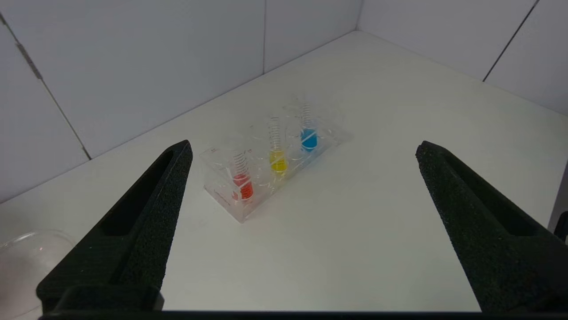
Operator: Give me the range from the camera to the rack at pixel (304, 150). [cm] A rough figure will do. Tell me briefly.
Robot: The rack at pixel (304, 150) is at a depth of 49 centimetres.
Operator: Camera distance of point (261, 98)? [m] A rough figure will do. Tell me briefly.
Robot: Seen from the camera, point (261, 98) lies at a depth of 0.60 metres.
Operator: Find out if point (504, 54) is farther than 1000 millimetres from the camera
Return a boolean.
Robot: False
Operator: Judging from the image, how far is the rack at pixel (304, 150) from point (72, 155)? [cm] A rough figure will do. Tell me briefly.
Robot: The vector from the rack at pixel (304, 150) to point (72, 155) has a length of 37 centimetres.
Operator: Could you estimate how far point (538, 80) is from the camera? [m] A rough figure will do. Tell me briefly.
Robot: The camera is separated from point (538, 80) by 0.64 metres.
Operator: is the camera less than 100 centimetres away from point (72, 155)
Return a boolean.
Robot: True
